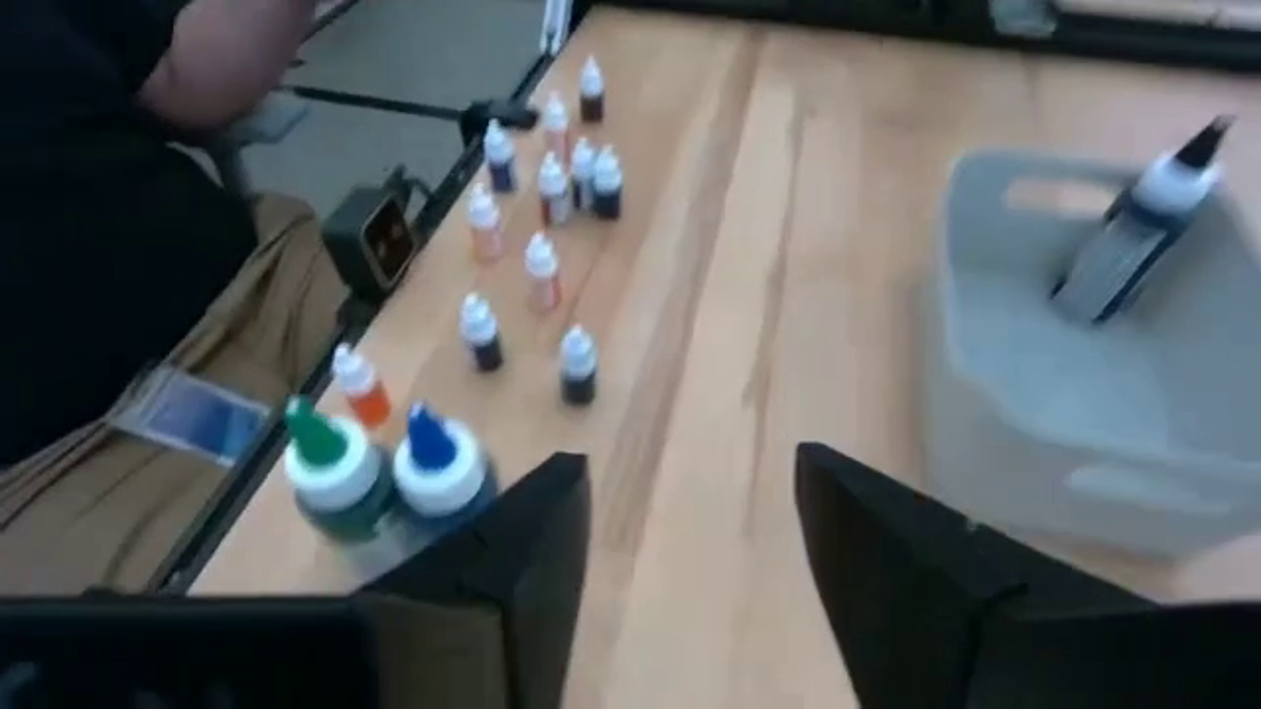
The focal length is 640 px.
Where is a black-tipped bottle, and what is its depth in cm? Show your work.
Position in the image: (1149, 215)
Edges: (1120, 196), (1177, 238)
Span in pixels = √((1177 - 1120)² + (238 - 196)²) = 71 px
Physical span ≈ 3.3 cm
Distance = focal length × physical span / span in pixels = 640 × 3.3 / 71 = 29.7 cm
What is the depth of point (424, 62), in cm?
224.7
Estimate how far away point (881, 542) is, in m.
0.075
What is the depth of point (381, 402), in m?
0.324
